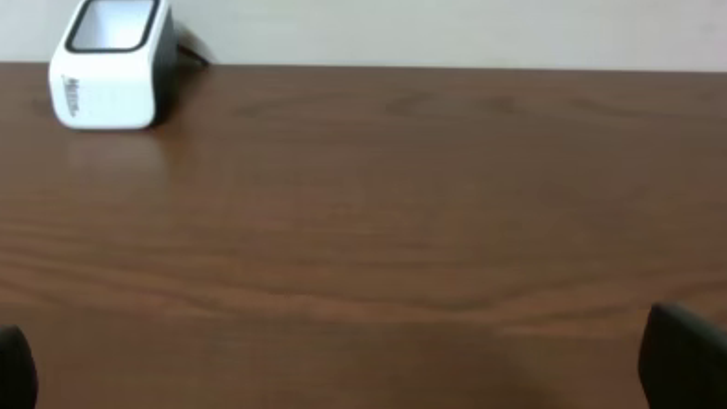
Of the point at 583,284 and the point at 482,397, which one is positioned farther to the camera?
the point at 583,284

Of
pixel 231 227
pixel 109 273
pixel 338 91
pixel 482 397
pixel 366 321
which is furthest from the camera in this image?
pixel 338 91

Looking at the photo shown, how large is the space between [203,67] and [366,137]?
220 millimetres

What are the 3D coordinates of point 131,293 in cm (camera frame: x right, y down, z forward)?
(-13.3, 5.1, 34.0)

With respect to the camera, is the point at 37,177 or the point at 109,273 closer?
the point at 109,273

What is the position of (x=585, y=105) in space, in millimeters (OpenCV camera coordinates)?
(193, -87, 531)

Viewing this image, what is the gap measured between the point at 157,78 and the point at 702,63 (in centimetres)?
50.4

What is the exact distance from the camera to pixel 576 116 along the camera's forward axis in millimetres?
515

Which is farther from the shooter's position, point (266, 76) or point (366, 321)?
point (266, 76)

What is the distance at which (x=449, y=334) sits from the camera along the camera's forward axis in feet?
1.051

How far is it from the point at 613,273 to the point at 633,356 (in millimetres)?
61

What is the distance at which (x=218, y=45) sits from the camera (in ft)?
1.955

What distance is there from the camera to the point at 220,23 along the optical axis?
0.582 m

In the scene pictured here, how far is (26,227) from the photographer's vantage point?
38.8 centimetres

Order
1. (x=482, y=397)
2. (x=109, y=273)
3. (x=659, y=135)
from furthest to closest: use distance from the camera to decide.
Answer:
(x=659, y=135)
(x=109, y=273)
(x=482, y=397)

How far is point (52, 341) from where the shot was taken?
0.311m

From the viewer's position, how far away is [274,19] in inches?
22.68

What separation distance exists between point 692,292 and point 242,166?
0.302 m

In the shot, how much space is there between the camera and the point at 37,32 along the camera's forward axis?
60.0 cm

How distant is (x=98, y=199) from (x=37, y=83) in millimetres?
245

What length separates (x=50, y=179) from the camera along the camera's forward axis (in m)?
0.435

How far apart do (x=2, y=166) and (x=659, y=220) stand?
478 mm

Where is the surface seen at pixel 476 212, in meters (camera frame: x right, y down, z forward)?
(0.074, 0.005, 0.405)
